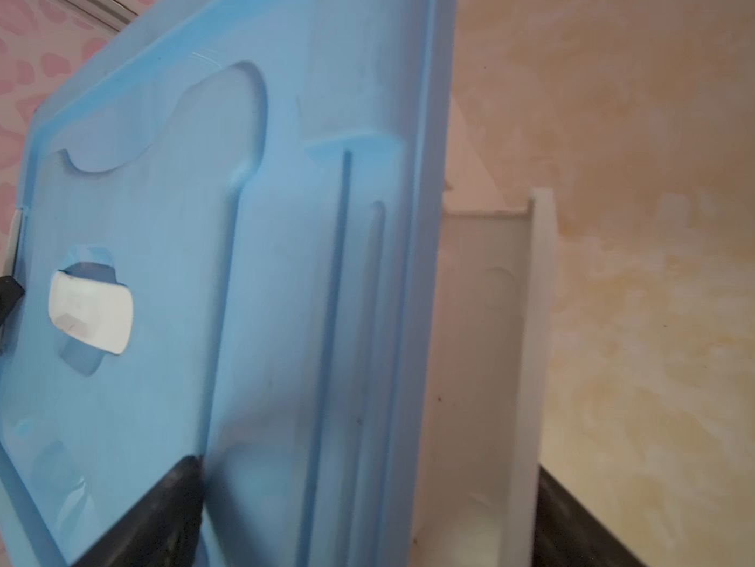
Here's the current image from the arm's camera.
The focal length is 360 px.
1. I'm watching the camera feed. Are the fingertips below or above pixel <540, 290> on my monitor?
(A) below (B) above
(A)
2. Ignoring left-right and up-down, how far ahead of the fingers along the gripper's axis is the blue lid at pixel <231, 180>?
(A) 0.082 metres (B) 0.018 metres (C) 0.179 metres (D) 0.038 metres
(D)
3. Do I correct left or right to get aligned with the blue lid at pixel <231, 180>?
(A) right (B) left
(B)
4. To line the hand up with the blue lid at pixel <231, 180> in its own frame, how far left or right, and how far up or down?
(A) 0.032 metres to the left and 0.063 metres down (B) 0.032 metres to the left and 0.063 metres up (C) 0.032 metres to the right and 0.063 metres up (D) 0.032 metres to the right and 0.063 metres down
(B)
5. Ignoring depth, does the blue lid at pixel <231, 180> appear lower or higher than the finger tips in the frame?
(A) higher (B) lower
(A)
